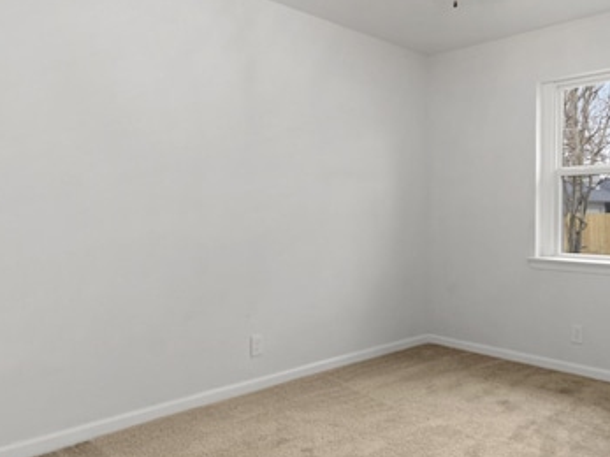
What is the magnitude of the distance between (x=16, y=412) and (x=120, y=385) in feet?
1.51

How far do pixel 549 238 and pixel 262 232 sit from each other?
76.0 inches

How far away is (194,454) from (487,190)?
104 inches

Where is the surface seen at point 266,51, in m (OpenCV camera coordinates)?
(-0.22, -1.07, 3.75)

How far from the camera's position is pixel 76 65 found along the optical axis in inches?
120

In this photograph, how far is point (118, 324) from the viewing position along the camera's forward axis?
324 cm

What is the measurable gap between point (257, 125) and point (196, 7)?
72 cm

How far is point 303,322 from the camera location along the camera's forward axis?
3977 mm

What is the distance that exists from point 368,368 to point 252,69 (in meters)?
2.05

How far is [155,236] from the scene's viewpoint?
3.35 m

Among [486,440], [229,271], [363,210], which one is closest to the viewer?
[486,440]

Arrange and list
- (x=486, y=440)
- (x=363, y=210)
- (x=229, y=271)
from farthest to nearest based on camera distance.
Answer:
1. (x=363, y=210)
2. (x=229, y=271)
3. (x=486, y=440)

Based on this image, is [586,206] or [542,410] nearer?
[542,410]

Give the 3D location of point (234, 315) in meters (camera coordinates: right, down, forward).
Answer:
(-0.39, 0.50, 3.66)

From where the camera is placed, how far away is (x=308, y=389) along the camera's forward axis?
372 centimetres

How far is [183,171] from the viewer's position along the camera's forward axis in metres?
3.44

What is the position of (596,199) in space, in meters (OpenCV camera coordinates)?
(1.92, -0.19, 3.81)

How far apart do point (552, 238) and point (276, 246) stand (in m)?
1.87

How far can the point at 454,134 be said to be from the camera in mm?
4524

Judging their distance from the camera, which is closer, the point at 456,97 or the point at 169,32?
the point at 169,32

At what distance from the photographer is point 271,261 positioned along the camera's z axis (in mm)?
3821

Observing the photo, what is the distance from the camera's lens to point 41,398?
9.89ft
